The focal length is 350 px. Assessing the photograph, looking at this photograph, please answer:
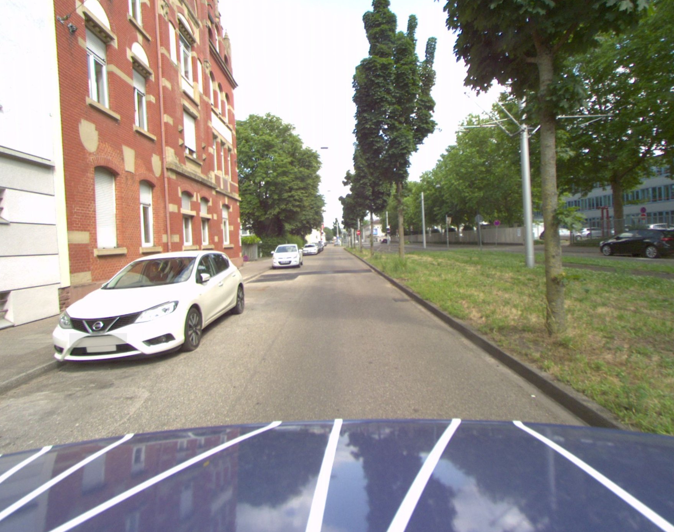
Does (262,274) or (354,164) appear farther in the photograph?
(354,164)

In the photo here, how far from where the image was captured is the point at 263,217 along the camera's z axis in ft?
131

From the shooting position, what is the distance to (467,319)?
21.5 feet

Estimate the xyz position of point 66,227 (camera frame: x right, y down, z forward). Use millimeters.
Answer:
(-6632, -951, 8538)

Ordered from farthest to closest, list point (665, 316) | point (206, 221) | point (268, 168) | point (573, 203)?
point (573, 203) → point (268, 168) → point (206, 221) → point (665, 316)

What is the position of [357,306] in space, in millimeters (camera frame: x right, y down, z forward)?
(520, 1031, 8955)

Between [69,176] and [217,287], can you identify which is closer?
[217,287]

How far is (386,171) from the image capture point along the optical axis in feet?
44.9

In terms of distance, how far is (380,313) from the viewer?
8125 mm

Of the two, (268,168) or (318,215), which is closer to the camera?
(268,168)

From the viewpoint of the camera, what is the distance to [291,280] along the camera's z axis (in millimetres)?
15346

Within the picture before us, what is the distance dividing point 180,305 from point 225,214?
17595mm

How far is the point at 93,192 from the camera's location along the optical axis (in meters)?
9.75

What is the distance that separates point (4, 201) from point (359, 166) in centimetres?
1946

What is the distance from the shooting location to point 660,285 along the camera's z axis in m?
8.33

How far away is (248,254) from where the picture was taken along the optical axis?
103 feet

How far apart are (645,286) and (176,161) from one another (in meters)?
15.9

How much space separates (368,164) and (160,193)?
26.4 ft

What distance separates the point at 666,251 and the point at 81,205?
22.8m

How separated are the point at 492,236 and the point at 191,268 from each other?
42.9 metres

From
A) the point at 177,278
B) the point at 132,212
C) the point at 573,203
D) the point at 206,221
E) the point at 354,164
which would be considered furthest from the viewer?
the point at 573,203

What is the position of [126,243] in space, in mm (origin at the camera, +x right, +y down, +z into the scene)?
(-6625, -724, 10957)

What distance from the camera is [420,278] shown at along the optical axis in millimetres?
12730
